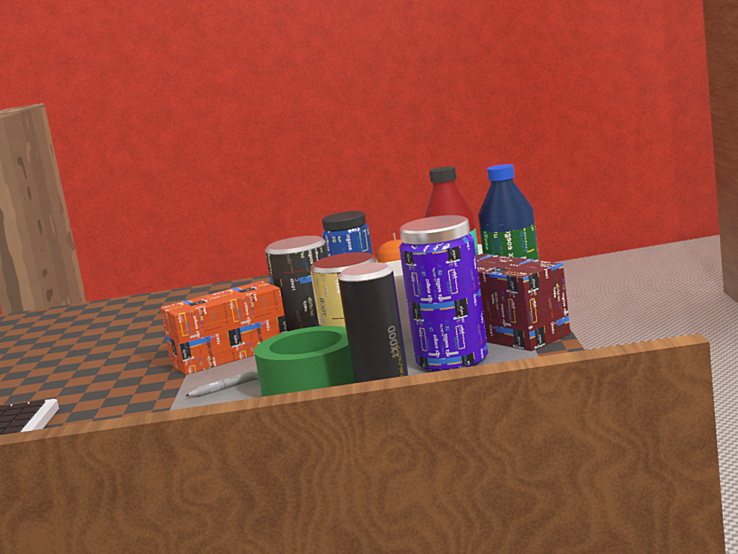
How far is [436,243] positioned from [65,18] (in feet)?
12.20

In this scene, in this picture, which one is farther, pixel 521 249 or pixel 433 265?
pixel 521 249

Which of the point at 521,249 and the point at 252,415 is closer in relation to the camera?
the point at 252,415

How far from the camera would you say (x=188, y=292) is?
5.494 feet

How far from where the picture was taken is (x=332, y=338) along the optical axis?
1.20 meters

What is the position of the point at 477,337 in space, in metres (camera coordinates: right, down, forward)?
(0.111, 0.062, 1.156)

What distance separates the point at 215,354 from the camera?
4.237ft

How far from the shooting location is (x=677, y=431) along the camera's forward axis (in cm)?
75.2

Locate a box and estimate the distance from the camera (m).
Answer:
(522, 301), 1.173 m

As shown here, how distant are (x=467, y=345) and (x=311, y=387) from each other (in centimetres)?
16.4

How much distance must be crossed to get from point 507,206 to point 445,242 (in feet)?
0.60

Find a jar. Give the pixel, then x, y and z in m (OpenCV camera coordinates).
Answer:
[442,293], at (0.074, 0.016, 1.133)

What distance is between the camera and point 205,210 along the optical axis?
4.70m

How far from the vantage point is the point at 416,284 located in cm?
114.1

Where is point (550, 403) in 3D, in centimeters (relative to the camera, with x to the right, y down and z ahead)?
(12.0, 8.3, 74.5)

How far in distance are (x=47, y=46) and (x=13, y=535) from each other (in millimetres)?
4024

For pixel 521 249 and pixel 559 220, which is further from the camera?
pixel 559 220

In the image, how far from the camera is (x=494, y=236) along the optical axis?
1.29 m

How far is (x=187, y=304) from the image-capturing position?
1305mm
